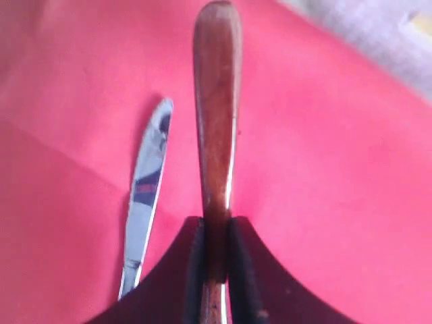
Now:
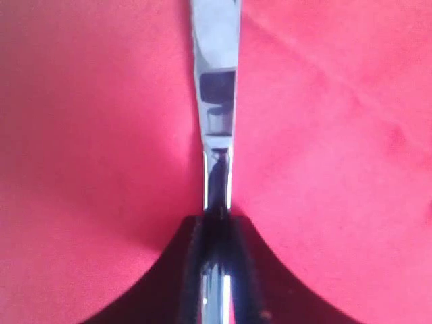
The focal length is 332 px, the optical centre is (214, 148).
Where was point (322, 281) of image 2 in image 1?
out of view
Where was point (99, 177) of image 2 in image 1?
[47, 292]
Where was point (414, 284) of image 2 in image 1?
out of view
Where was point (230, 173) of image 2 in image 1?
[122, 282]
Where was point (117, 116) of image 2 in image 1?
[56, 256]
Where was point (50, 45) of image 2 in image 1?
[16, 221]
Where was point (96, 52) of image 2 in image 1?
[42, 223]
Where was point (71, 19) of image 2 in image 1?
[28, 207]
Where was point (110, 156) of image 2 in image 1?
[53, 279]
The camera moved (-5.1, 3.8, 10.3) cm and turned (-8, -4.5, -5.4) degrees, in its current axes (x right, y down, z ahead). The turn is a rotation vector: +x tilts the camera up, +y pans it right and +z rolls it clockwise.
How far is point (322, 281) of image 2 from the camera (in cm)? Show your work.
Match in image 1: out of view, so can't triangulate
Depth ≈ 12.1 cm
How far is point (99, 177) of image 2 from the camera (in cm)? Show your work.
Match in image 1: (47, 292)
Lens distortion: small
With the camera's turn undone = (47, 292) rotated by (8, 4.5, 5.4) degrees = (75, 222)
Shift in y = 222 - 177 = 45 px
Pixels from centre = 222 - 148 = 74 px
Depth = (focal length * move down - pixels from centre * move ahead) / shift = (332 * 3.8 - 74 * 10.3) / 45 = (1261.6 - 762.2) / 45 = 499.4 / 45 = 11.1 cm
